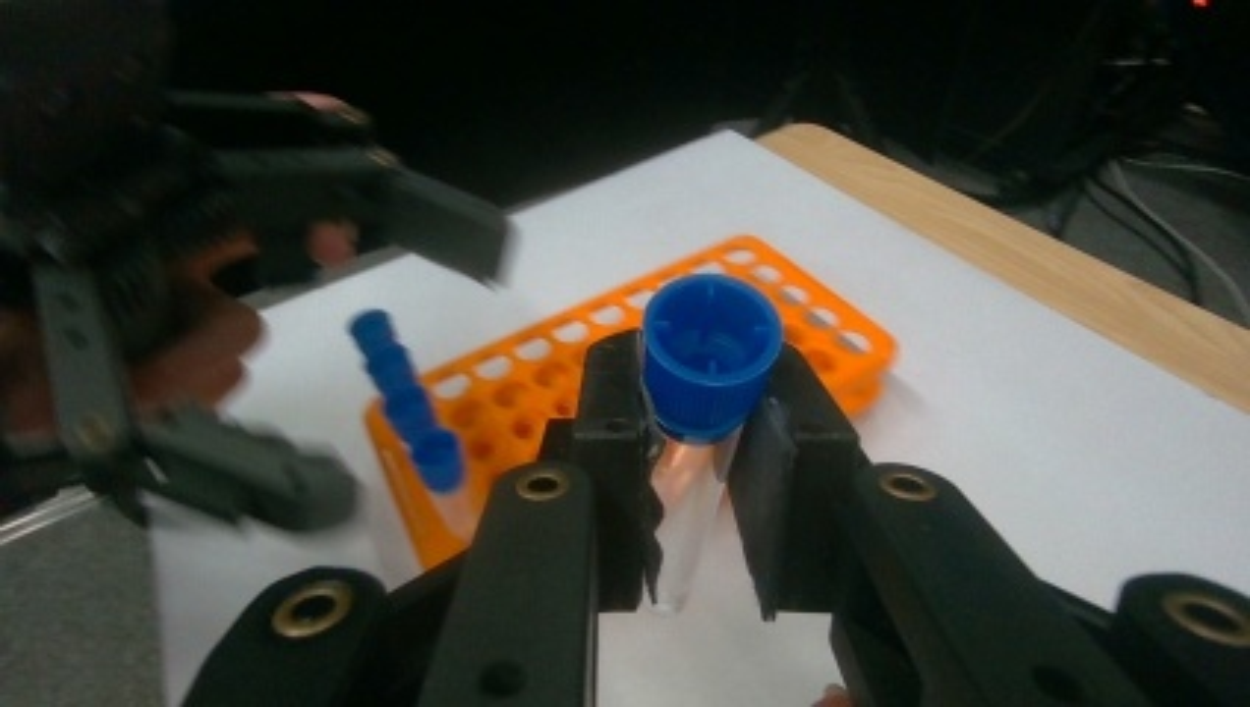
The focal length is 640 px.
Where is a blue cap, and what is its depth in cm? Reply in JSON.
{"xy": [709, 319], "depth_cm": 8.5}
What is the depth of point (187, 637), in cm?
28.8
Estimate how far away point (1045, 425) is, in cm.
33.2
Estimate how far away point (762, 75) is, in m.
1.485
